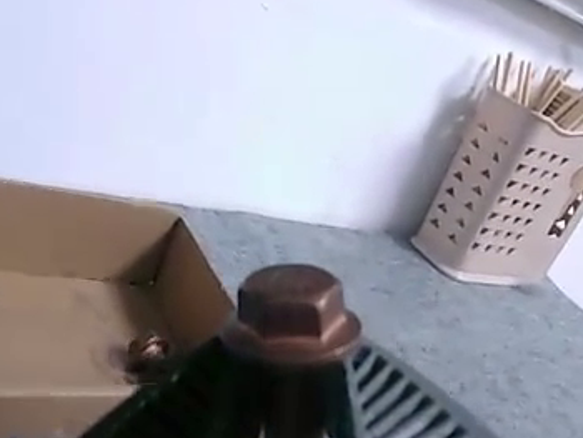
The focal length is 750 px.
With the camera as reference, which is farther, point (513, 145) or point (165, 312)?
point (513, 145)

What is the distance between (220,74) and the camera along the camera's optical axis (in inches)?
22.43

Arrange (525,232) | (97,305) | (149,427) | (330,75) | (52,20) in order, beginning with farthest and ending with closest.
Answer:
(525,232) → (330,75) → (52,20) → (97,305) → (149,427)

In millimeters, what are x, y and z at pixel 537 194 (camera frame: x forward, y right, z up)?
(721, 238, 24)

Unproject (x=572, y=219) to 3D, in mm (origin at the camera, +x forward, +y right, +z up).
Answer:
(767, 289, 0)

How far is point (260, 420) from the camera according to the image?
116 millimetres

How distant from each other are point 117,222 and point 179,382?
32.2 centimetres

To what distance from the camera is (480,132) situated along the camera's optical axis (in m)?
0.71

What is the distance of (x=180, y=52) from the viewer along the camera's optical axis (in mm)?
545

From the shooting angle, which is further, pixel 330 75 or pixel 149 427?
pixel 330 75

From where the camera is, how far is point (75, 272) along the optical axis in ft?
1.39

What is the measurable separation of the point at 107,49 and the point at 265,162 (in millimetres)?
167

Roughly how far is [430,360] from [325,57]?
258 mm

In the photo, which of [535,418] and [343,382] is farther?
[535,418]

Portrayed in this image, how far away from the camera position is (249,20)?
0.56 metres

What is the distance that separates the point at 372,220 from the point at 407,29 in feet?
0.61

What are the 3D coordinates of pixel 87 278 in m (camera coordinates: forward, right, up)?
(0.429, -0.115, -0.034)

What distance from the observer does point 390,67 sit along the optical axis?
65.3 centimetres

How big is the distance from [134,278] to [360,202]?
31.1 cm

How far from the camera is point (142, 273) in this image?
1.463 ft

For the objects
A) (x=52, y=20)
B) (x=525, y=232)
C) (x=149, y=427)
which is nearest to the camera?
(x=149, y=427)

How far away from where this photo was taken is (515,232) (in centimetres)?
72.1

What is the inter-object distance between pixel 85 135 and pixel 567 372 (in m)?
0.42
